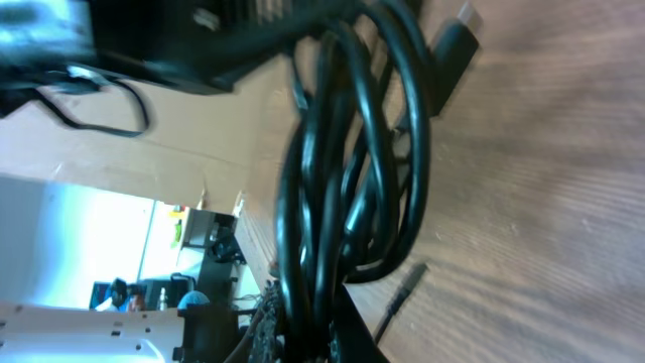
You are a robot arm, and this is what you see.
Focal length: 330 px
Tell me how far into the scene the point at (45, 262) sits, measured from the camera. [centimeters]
About 320.8 cm.

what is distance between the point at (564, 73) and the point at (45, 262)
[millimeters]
About 4246 mm.

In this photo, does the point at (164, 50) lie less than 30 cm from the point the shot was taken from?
Yes.

